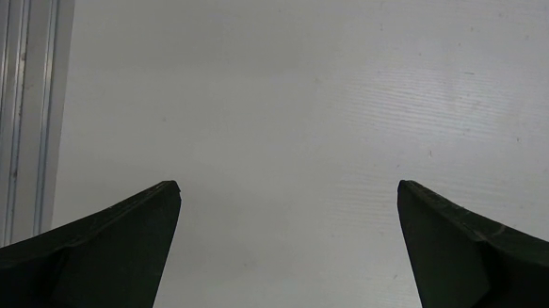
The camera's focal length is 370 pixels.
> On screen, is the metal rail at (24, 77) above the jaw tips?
yes
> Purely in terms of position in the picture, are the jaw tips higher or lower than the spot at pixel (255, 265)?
higher
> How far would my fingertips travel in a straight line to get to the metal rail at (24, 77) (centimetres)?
37.2
